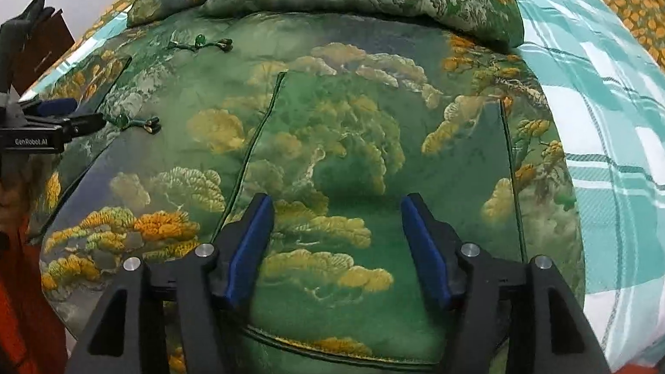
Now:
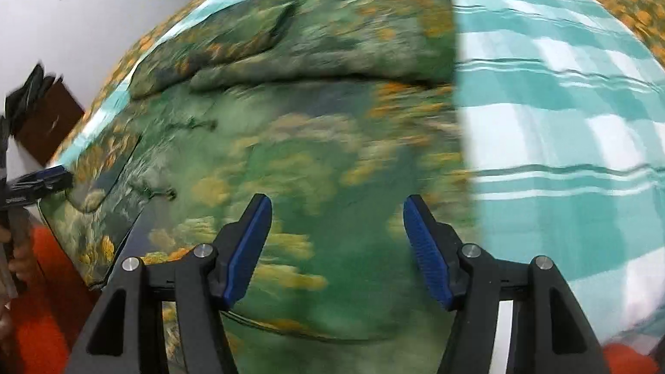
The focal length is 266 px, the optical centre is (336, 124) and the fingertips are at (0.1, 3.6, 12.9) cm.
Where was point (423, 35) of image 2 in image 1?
out of view
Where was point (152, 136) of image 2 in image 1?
[143, 58]
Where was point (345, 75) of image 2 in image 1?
[407, 17]
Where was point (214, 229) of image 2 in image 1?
[218, 194]
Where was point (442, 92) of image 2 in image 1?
[512, 59]
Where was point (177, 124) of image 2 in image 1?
[178, 44]
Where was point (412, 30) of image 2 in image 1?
out of view
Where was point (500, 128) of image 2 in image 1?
[571, 111]
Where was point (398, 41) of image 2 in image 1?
out of view
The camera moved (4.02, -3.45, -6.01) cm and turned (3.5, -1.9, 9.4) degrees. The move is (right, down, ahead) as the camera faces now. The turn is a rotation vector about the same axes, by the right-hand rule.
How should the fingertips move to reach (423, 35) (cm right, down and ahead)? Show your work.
Match in image 1: out of view, so can't triangulate
Depth: about 27.0 cm
Right of the camera: about 9.6 cm
Down from the camera: about -9.9 cm
From the fingertips = (right, down, depth) - fingertips = (9.6, -9.9, 27.0) - (0.1, 3.6, 12.9) = (9.5, -13.5, 14.1) cm
Between the fingers? no
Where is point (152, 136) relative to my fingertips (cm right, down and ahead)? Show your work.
Match in image 1: (143, 58)
Lens distortion: too large to triangulate
Depth: about 26.0 cm
Right of the camera: about -21.9 cm
Down from the camera: about 1.4 cm
From the fingertips = (right, down, depth) - fingertips = (-21.9, 1.4, 26.0) - (0.1, 3.6, 12.9) = (-22.0, -2.2, 13.1) cm
Between the fingers? no
